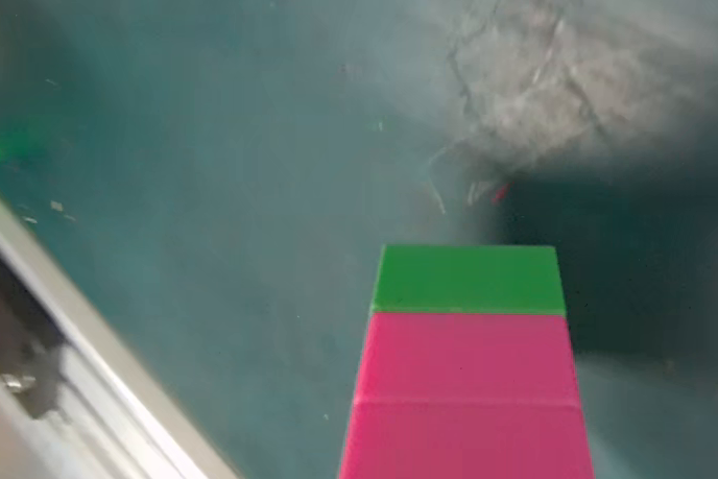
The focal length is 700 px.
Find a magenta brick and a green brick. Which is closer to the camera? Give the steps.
Magenta brick: pixel (467, 470), depth ≈ 8.2 cm
Green brick: pixel (432, 278), depth ≈ 11.9 cm
Comparison: 8.2 < 11.9
Closer to the camera: magenta brick
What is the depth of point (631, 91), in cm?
12.1
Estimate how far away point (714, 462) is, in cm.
13.6
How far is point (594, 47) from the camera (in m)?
0.122
